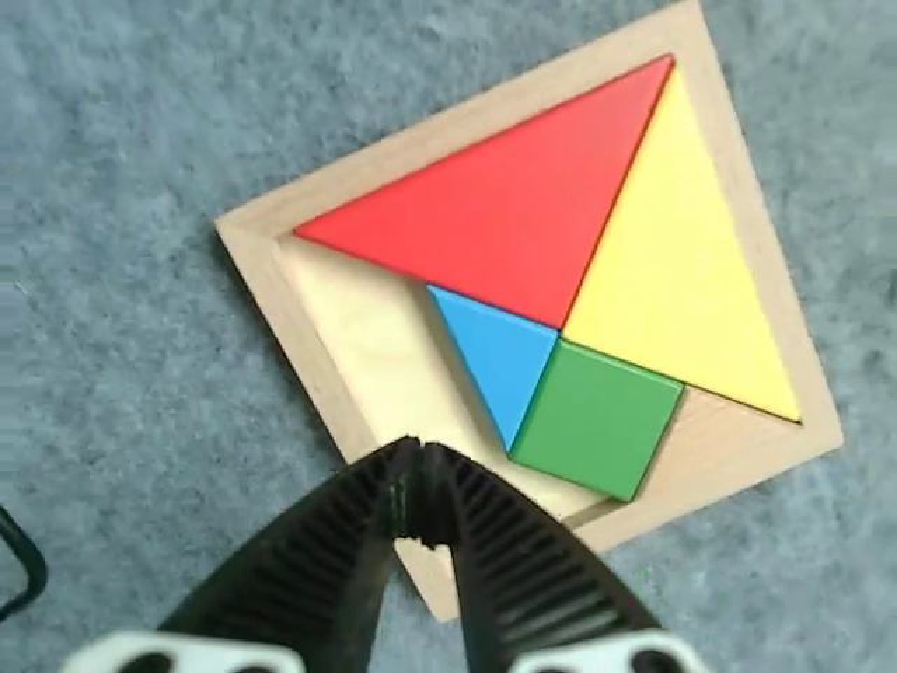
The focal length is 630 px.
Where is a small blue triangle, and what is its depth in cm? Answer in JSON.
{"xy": [502, 351], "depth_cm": 15.5}
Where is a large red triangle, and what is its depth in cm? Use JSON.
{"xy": [505, 211], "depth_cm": 14.7}
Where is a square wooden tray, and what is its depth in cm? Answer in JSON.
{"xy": [363, 340], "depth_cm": 15.9}
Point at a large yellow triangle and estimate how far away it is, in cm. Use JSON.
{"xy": [679, 288], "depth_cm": 15.4}
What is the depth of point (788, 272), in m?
0.157
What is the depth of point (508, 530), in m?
0.100
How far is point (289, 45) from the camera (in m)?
0.145
